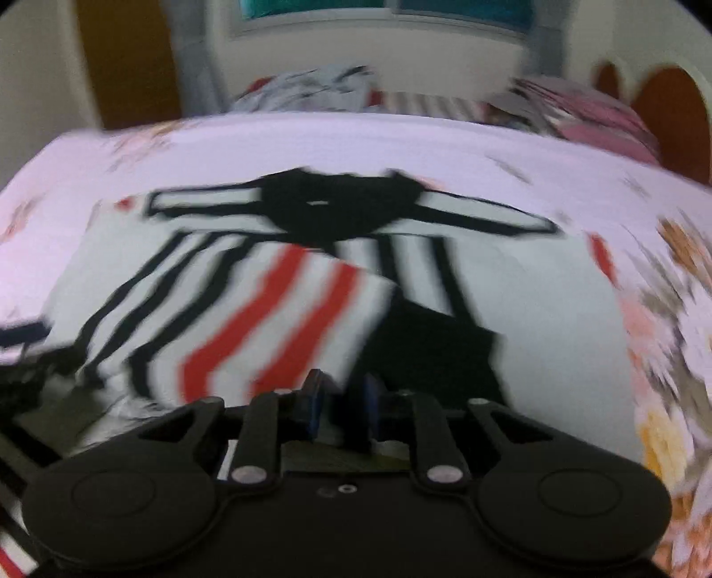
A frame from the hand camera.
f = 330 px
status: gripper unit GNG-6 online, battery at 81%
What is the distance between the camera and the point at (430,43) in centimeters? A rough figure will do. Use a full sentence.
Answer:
The range from the camera to the point at (430,43) is 125 cm.
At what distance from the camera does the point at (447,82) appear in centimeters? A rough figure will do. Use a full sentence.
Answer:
The camera is separated from the point at (447,82) by 138 cm.
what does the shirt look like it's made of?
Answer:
soft fabric
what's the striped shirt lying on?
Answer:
a flowery bedsheet
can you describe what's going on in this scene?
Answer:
a light shirt with black and red stripes is laid out on a surface covered by a floral sheet, with part of it folded over. a black gripper is at the bottom of the view. behind it there are more piled fabrics, a window and some curtains.
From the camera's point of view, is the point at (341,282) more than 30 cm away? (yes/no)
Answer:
no
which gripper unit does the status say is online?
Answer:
the gripper unit online is GNG-6.
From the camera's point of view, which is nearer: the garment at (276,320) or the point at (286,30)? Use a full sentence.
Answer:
Looking at the garment at (276,320) and the point at (286,30), the camera sits closer to the garment at (276,320).
